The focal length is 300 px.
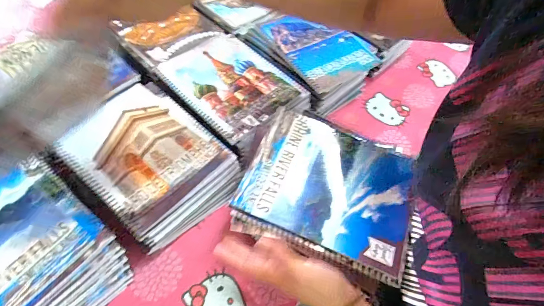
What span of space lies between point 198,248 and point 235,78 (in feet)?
0.89

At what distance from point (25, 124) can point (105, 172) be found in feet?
0.45

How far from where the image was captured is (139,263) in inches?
16.00

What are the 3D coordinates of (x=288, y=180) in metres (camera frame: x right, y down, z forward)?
(0.021, 0.034, 0.372)

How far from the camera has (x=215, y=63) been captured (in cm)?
51.1

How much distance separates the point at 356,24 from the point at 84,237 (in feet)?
1.28

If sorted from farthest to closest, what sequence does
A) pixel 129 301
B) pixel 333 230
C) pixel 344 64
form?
pixel 344 64
pixel 129 301
pixel 333 230

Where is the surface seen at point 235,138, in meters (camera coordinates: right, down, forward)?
(-0.051, -0.021, 0.429)

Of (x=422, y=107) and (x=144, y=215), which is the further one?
(x=422, y=107)

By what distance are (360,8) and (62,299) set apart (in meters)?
0.45

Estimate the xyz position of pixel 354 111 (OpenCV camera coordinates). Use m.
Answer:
(0.160, -0.080, 0.586)

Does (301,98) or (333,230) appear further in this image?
(301,98)

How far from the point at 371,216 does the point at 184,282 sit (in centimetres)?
25.6

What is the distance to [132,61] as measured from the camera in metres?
0.50

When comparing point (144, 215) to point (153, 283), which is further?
point (153, 283)

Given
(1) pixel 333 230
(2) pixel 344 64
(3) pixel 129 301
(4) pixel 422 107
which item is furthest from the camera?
(4) pixel 422 107

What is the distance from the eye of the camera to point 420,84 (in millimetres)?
646

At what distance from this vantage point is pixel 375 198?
14.40 inches

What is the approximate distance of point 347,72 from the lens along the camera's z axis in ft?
1.71

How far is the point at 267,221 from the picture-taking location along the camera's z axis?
347mm

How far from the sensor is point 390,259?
0.33 m

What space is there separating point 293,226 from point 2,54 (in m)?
0.52

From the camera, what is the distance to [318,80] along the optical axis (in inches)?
19.83
